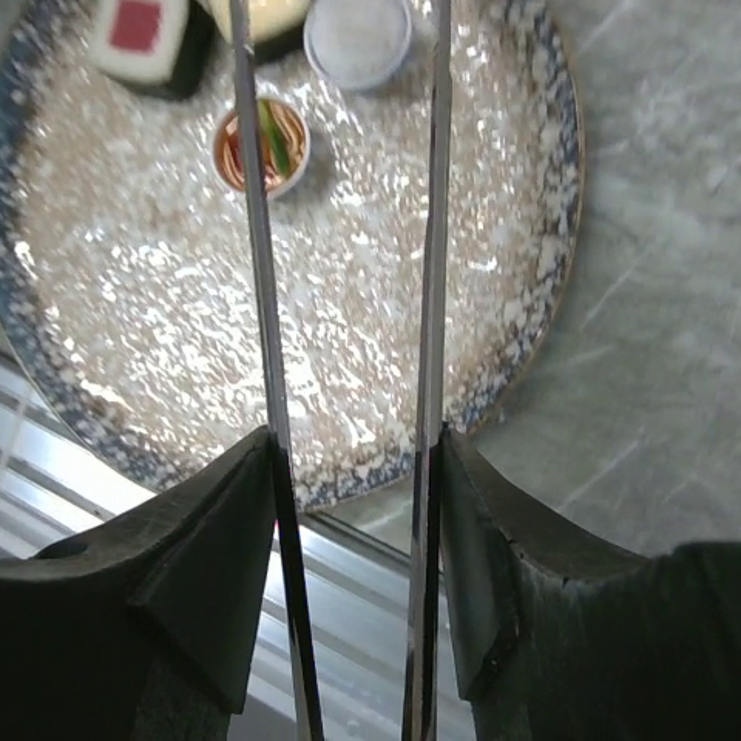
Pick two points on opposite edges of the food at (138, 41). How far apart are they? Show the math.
True size ~ 4.7 cm
Endpoints: (91, 32), (205, 54)
Size in the image = sqrt((205 - 91)**2 + (54 - 32)**2) = 116 px
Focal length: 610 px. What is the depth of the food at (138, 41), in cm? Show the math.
Depth = focal length * true size / size in the image = 610 * 4.7 / 116 = 24.7 cm
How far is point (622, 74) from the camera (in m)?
0.237
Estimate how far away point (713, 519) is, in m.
0.239
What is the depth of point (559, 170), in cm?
22.6
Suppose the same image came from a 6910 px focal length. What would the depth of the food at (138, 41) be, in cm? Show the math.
Depth = focal length * true size / size in the image = 6910 * 4.7 / 116 = 280.0 cm
